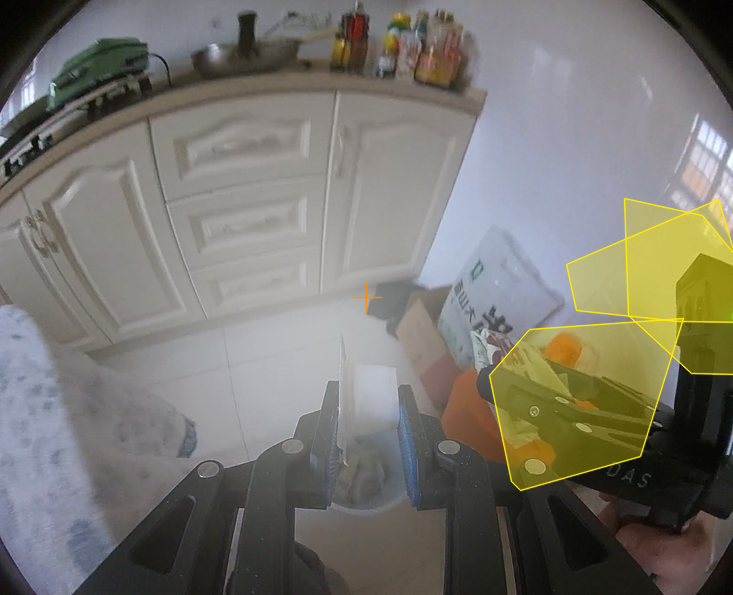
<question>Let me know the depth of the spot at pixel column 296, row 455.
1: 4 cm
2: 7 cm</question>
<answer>2</answer>
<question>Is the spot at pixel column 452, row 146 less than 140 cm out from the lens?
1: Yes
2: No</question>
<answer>1</answer>
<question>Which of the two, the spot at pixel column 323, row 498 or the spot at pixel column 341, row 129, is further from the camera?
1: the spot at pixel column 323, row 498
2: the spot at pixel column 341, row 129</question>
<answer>2</answer>
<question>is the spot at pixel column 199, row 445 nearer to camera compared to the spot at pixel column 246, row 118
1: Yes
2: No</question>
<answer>2</answer>
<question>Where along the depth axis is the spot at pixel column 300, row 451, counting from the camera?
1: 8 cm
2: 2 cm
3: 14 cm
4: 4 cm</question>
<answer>1</answer>
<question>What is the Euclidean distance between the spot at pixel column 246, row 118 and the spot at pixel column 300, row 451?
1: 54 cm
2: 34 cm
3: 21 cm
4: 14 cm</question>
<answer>1</answer>
